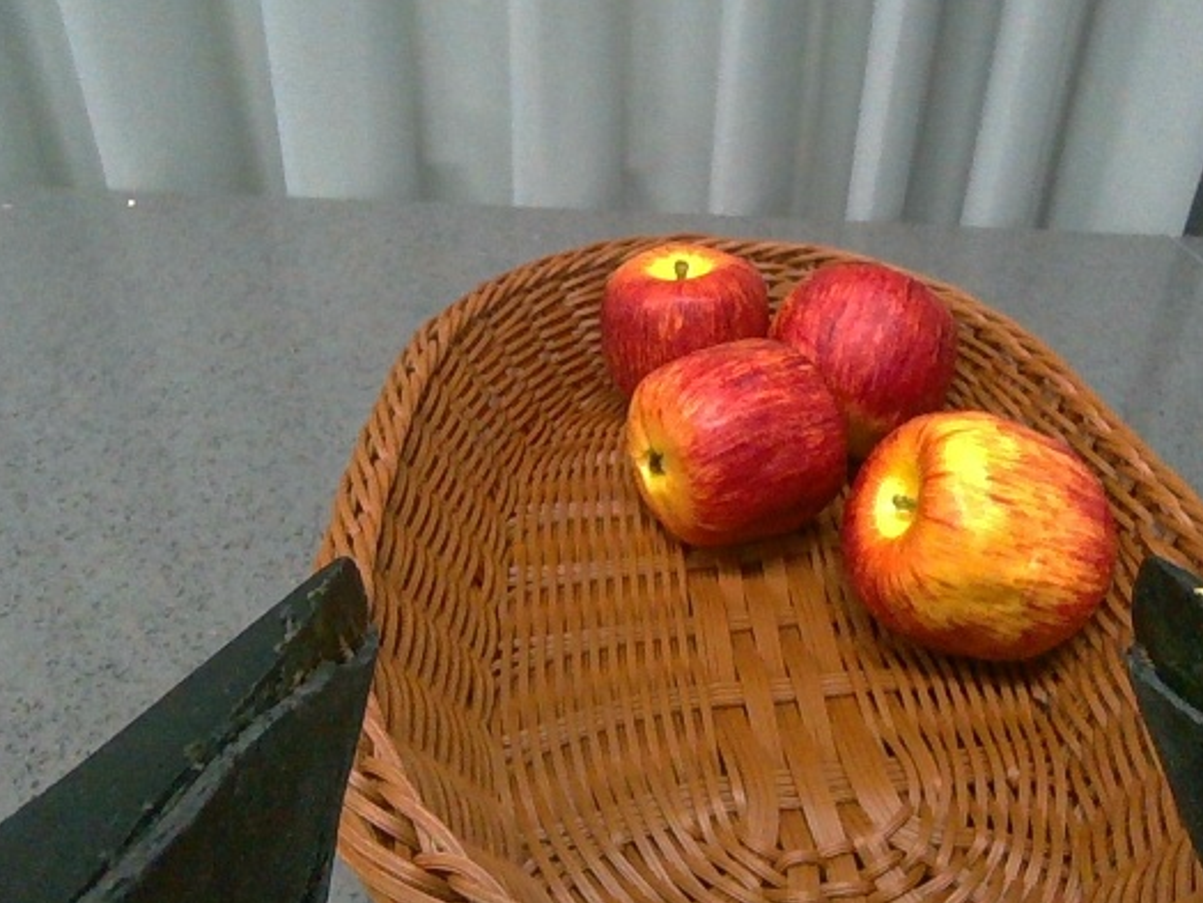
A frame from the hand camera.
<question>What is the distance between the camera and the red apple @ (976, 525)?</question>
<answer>237mm, roughly.</answer>
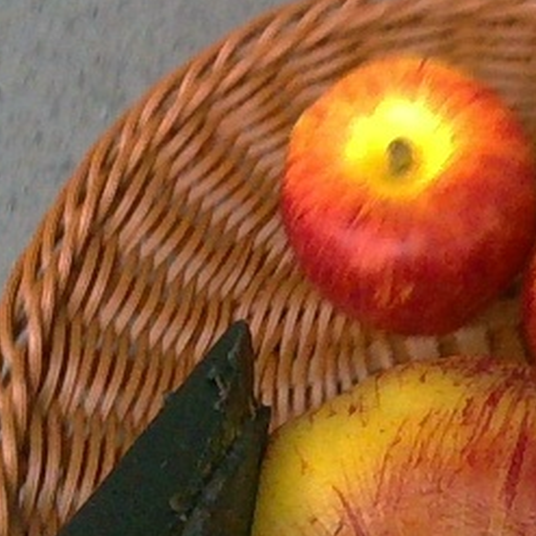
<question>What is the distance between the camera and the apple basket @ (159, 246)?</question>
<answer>245mm, roughly.</answer>
